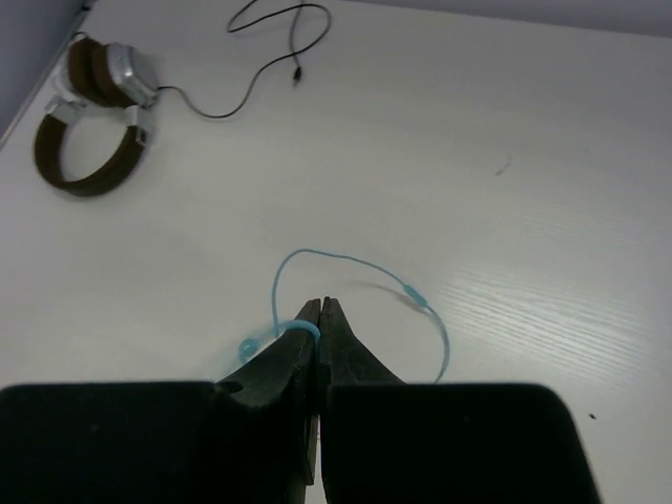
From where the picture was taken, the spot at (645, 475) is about 30.6 cm away.
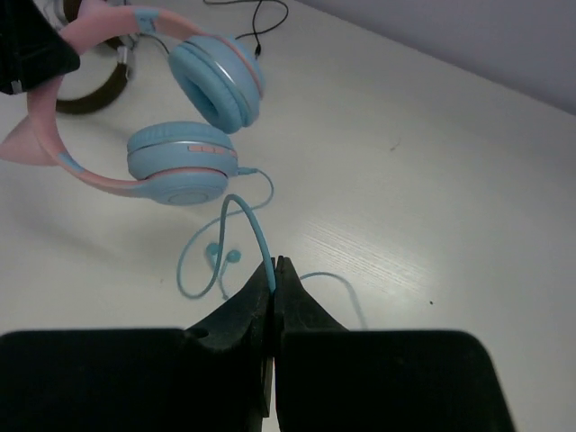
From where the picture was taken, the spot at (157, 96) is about 53.1 cm away.
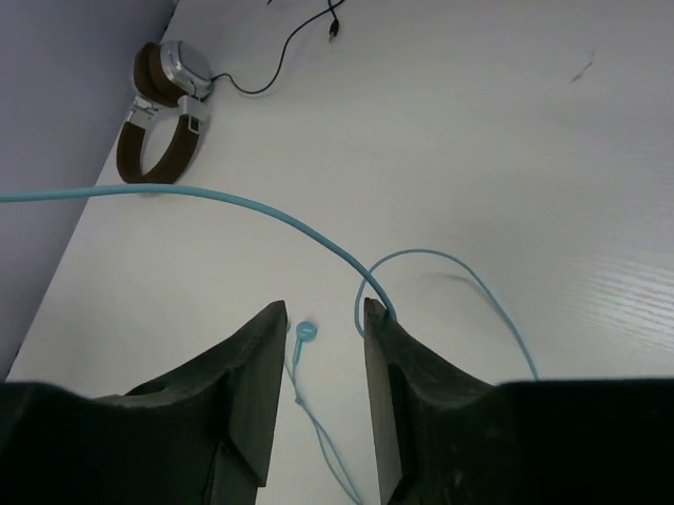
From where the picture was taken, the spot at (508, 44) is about 33.0 cm away.
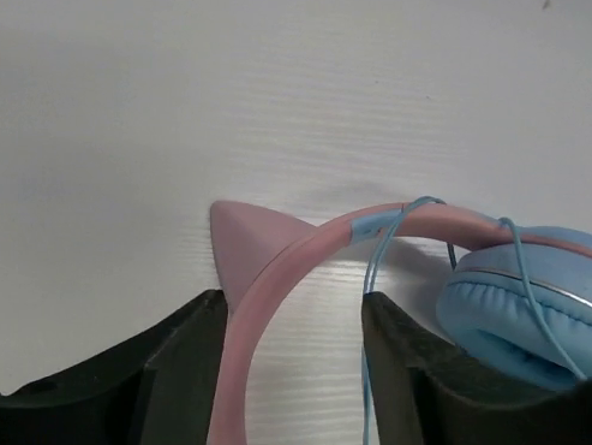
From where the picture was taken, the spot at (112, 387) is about 7.3 cm away.
